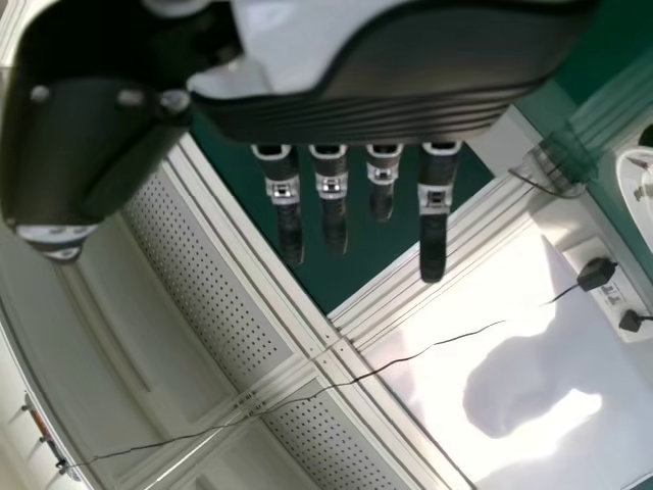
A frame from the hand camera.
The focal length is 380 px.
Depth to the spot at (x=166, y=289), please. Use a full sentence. The distance from the camera to the spot at (x=166, y=289) is 1.06m.
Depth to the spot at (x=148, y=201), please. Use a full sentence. The distance from the camera to the spot at (x=148, y=201) is 1.03m.
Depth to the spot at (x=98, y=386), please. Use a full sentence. The distance from the camera to the spot at (x=98, y=386) is 0.71m.
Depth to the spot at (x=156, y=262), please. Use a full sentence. The distance from the camera to the spot at (x=156, y=262) is 1.06m.
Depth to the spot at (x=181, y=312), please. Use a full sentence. The distance from the camera to the spot at (x=181, y=312) is 1.06m.
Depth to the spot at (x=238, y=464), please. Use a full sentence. The distance from the camera to the spot at (x=238, y=464) is 0.84m.
